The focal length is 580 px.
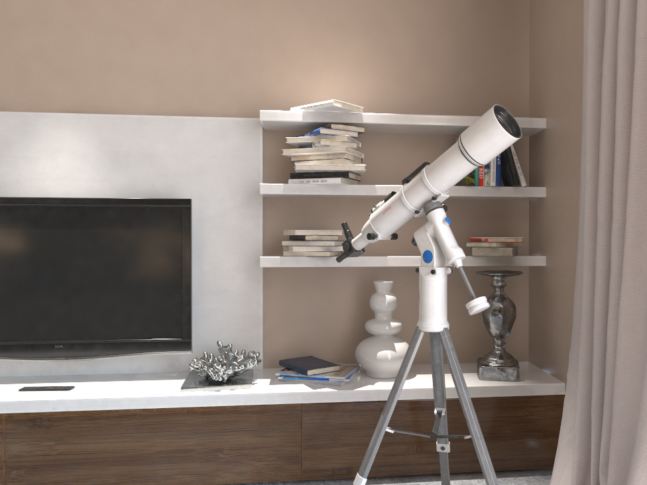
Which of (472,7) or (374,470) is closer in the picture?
(374,470)

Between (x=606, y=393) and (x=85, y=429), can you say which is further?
(x=85, y=429)

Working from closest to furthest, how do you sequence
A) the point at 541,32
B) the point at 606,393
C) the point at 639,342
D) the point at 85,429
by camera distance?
1. the point at 639,342
2. the point at 606,393
3. the point at 85,429
4. the point at 541,32

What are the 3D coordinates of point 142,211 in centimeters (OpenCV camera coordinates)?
(-79, -14, 269)

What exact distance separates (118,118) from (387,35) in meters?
1.34

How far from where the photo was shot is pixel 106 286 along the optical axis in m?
2.69

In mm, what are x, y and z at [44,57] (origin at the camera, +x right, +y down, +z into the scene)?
(-1276, -853, 2865)

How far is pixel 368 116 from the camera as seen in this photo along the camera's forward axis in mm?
2648

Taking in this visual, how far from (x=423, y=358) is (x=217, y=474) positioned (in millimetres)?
1092

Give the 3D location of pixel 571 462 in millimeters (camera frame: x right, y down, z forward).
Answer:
(852, 761, 1927)

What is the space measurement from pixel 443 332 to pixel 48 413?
5.35ft

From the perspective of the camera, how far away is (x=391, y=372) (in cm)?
260

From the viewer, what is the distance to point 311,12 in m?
2.87

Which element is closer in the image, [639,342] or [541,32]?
[639,342]

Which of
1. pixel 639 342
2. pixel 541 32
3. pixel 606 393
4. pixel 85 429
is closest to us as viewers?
pixel 639 342

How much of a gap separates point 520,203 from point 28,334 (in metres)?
2.36

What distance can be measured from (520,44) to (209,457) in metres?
2.42

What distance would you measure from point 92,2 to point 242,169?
103 centimetres

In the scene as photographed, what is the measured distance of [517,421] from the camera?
8.02 feet

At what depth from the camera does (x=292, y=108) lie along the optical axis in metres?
2.70

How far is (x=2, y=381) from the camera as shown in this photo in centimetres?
274

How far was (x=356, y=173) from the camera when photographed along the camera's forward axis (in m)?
2.72

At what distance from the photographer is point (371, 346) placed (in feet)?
8.52
